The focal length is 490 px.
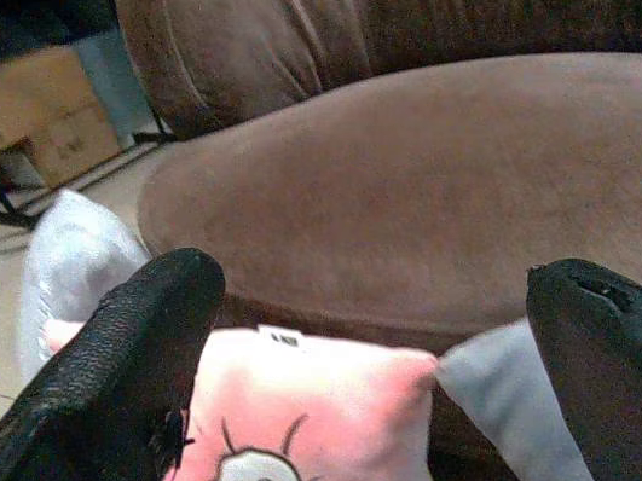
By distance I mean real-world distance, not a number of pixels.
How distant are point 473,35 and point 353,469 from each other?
24.24 inches

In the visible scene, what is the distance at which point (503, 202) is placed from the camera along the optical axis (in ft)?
1.08

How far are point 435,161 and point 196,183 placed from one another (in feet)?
0.80

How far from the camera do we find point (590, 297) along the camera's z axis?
7.8 centimetres

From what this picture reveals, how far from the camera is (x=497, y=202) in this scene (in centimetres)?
33.1

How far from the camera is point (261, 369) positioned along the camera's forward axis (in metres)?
0.30

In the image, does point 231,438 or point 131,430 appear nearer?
point 131,430

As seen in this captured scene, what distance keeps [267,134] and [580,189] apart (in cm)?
31.2

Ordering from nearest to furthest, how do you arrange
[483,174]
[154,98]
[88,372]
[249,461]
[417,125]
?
[88,372], [249,461], [483,174], [417,125], [154,98]

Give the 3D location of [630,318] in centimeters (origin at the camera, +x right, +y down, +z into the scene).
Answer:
(4.5, 1.1, 7.0)

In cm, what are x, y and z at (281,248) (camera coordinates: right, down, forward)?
(-3.0, 0.6, 37.8)

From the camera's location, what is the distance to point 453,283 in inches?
12.28

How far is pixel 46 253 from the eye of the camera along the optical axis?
0.45m

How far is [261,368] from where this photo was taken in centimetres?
29.8

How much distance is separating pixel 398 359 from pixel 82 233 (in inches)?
13.07

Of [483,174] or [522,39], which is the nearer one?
[483,174]

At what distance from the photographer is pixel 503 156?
1.190ft

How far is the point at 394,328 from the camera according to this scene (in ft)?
1.08

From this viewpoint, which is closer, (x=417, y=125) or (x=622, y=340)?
(x=622, y=340)

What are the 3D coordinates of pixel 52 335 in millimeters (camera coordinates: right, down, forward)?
(-205, 73, 379)

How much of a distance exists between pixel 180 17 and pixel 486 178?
451 millimetres

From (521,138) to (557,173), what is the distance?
2.12 inches

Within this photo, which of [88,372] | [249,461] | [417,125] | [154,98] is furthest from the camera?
[154,98]
